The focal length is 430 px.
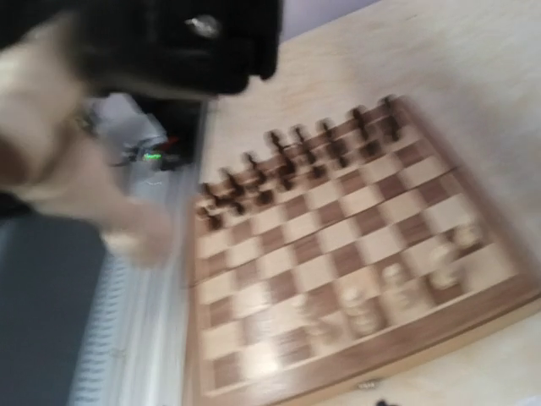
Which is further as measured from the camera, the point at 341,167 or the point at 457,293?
the point at 341,167

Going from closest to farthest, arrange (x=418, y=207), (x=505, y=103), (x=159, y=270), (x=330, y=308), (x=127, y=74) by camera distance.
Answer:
(x=127, y=74) → (x=330, y=308) → (x=418, y=207) → (x=505, y=103) → (x=159, y=270)

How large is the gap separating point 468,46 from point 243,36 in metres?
0.49

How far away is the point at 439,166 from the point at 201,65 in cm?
31.5

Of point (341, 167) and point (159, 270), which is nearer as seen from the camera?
point (341, 167)

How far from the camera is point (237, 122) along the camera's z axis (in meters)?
0.66

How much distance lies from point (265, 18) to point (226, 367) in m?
0.28

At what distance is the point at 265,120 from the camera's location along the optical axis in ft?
2.04

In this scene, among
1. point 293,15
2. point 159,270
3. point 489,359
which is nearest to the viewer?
point 489,359

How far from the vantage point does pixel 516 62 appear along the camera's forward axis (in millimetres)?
463

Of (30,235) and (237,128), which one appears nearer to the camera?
(237,128)

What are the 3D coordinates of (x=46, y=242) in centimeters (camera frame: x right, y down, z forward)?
(-36.9, 6.5, 67.4)

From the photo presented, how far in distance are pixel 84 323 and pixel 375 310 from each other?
353mm

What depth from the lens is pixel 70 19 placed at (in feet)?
0.21

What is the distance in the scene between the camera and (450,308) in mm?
291

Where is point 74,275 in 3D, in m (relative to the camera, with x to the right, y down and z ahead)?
(-0.268, 0.101, 0.569)

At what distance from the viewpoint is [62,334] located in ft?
1.62

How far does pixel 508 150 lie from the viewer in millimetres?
389

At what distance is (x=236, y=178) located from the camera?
513 millimetres

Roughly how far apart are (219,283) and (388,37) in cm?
46.4

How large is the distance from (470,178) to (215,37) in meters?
0.30

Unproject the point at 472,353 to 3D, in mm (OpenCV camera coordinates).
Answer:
(149, 109, 286)

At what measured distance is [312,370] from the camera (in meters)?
0.31
